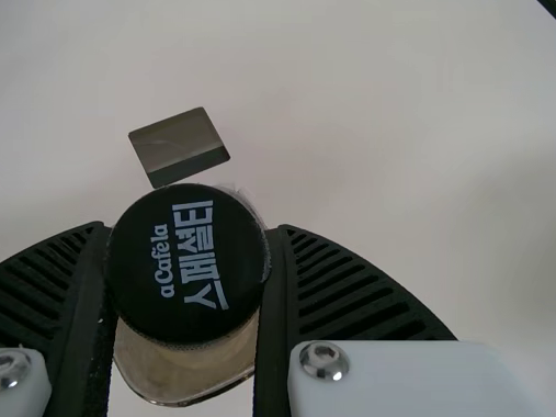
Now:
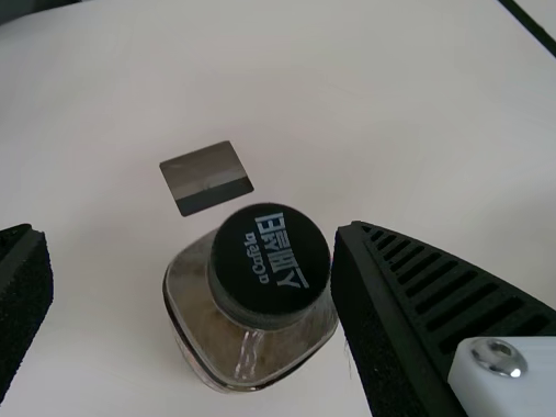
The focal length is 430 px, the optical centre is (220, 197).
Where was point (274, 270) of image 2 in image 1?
moved
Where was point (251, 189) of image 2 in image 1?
[227, 158]
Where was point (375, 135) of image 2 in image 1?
[359, 98]
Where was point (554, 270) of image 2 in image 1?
[545, 235]
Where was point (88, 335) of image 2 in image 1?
hidden
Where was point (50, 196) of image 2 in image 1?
[11, 173]
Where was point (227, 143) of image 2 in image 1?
[201, 109]
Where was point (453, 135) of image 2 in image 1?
[441, 96]
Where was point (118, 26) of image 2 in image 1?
out of view
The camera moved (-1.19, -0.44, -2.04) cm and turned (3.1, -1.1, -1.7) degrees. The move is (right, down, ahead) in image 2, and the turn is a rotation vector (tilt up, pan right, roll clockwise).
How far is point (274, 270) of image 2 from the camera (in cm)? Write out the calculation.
Match in image 1: it moved, so can't triangulate
Depth by eye ≈ 13.5 cm
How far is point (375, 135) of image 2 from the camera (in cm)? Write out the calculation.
Match in image 1: (359, 98)
Lens distortion: small
Without the rotation = (359, 98) rotated by (-3.1, 1.1, 1.7) degrees = (369, 126)
Shift in y = 126 − 135 = -9 px, too small to triangulate
Depth by eye ≈ 36.9 cm
